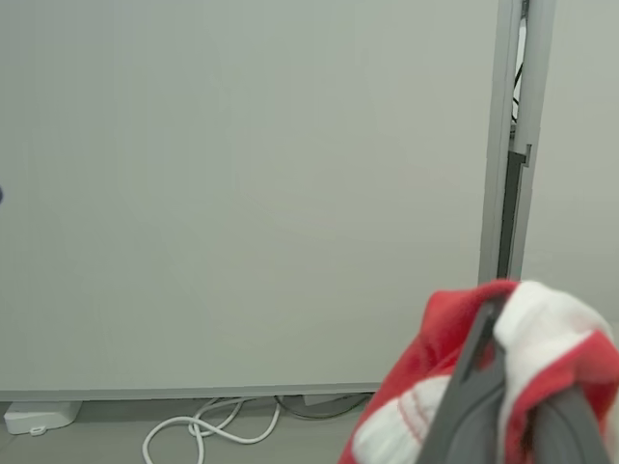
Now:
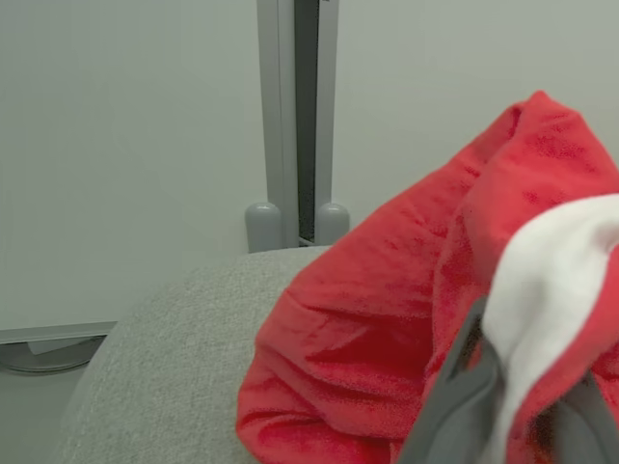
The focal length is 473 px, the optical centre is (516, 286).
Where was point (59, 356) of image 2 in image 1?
[323, 407]
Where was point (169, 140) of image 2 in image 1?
[423, 259]
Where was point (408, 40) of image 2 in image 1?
[579, 188]
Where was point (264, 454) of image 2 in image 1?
hidden
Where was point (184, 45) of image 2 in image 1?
[441, 201]
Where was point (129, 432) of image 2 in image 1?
hidden
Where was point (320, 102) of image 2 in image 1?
[518, 231]
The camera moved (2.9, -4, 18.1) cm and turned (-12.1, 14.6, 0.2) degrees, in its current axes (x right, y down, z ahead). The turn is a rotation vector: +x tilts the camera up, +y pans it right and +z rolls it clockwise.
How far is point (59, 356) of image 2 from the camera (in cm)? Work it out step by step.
Match in image 1: (323, 407)
Lens distortion: too large to triangulate
Estimated depth ≈ 58.7 cm
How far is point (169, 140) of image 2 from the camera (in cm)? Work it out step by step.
Match in image 1: (423, 259)
Lens distortion: too large to triangulate
Estimated depth ≈ 47.3 cm
